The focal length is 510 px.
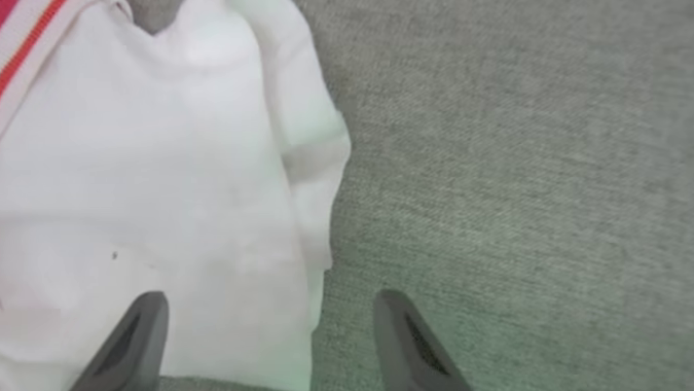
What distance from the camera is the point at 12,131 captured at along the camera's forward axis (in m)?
0.12

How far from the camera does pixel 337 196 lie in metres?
0.14

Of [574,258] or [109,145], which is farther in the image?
[574,258]

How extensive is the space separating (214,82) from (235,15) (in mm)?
17

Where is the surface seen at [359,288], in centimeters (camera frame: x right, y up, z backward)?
(0.3, -2.4, -13.5)

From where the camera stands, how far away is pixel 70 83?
0.12m

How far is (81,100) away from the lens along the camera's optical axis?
0.12m

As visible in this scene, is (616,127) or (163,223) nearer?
(163,223)

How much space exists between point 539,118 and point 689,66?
0.132 ft

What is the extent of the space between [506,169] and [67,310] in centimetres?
11.6

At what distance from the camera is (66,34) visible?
12.2cm

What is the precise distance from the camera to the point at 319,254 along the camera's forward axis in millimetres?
122

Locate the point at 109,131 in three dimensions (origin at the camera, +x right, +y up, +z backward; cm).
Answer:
(-5.6, 1.6, -11.5)

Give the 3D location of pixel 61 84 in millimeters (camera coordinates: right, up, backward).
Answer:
(-71, 28, -119)

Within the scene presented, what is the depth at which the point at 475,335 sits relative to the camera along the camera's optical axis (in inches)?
5.26

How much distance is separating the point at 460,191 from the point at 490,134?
0.056 ft

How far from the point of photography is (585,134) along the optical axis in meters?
0.14

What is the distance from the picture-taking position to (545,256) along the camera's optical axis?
137 millimetres

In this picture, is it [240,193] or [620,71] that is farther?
[620,71]

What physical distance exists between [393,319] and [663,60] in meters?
0.10
